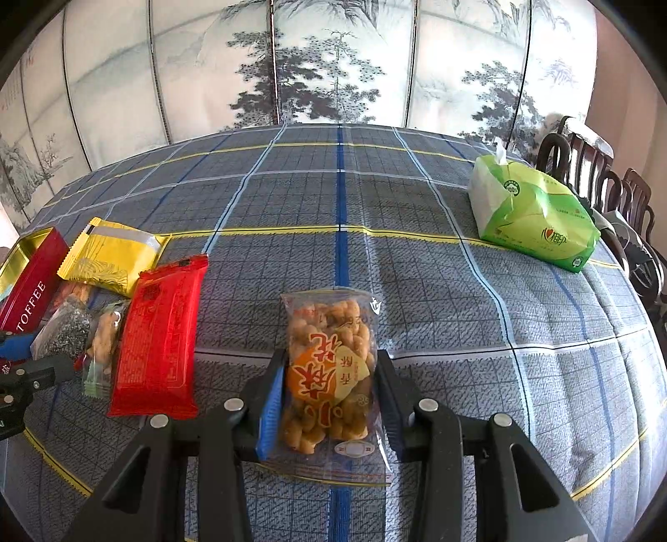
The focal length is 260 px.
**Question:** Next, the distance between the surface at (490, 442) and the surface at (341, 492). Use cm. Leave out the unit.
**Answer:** 6.6

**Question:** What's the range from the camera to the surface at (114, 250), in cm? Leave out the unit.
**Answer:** 15.4

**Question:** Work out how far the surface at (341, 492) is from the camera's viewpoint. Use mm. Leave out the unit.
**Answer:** 84

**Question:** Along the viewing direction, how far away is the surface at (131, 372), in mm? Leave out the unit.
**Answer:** 103

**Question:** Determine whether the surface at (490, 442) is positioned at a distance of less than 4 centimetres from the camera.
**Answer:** No

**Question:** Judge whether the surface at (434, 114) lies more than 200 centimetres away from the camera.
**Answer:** No

